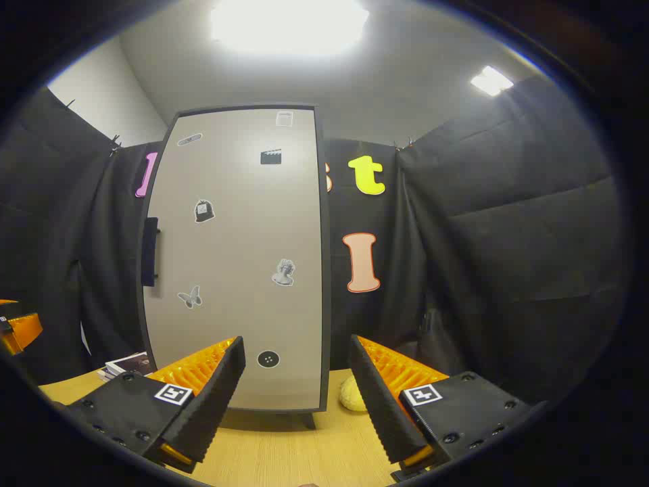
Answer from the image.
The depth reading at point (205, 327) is 0.332 m.
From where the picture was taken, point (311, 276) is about 0.386 m away.
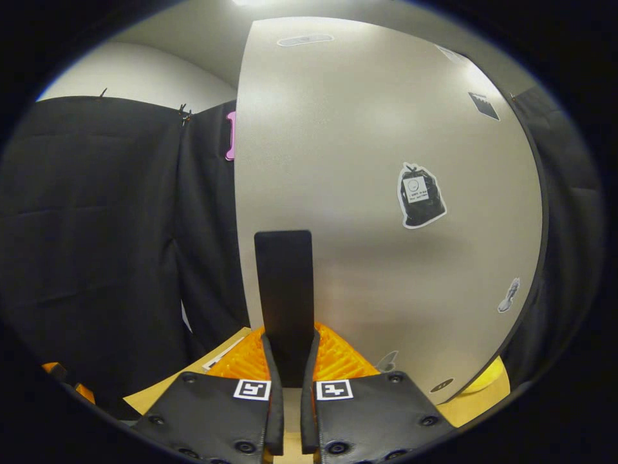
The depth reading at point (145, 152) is 0.736 m.
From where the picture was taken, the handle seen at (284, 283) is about 0.116 m away.
